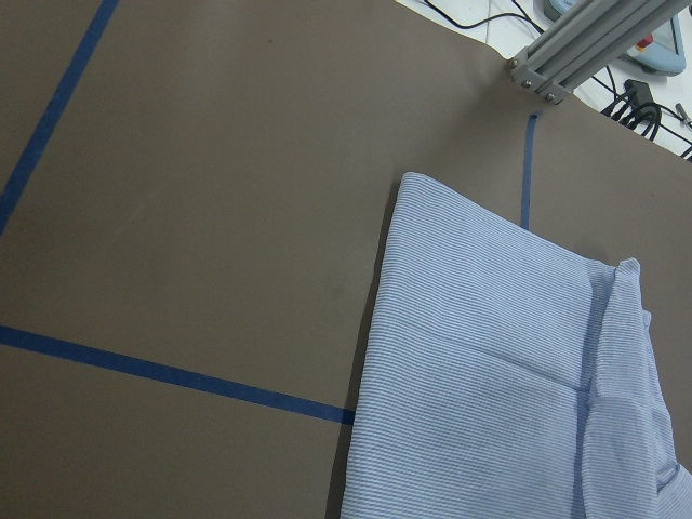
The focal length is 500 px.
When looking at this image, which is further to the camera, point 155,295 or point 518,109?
point 518,109

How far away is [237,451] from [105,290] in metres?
0.130

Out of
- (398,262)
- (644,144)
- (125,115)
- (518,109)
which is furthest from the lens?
(644,144)

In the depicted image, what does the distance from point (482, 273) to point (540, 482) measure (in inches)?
6.83

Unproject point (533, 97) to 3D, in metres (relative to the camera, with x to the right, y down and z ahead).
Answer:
(0.201, -0.177, 0.541)

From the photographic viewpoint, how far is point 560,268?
47.7cm

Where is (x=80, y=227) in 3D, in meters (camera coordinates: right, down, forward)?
(-0.168, -0.022, 0.318)

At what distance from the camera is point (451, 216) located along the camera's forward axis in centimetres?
43.7

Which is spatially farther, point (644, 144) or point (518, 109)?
point (644, 144)

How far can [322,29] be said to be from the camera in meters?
0.449

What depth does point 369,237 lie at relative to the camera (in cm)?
40.6

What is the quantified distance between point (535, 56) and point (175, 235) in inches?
15.58

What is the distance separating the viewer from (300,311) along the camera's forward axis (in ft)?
1.187

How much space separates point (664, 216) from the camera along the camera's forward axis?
1.892 feet

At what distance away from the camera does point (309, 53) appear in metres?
0.435

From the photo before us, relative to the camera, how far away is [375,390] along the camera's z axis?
14.19 inches

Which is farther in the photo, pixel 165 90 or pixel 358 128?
pixel 358 128

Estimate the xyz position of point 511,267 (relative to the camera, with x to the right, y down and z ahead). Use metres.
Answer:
(0.150, 0.005, 0.455)

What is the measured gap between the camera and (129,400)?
30.1 cm

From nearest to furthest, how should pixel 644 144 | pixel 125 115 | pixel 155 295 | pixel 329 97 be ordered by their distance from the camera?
pixel 155 295 < pixel 125 115 < pixel 329 97 < pixel 644 144

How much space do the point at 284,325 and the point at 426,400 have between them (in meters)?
0.123

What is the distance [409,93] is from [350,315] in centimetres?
22.4

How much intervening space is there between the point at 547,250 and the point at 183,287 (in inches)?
13.20
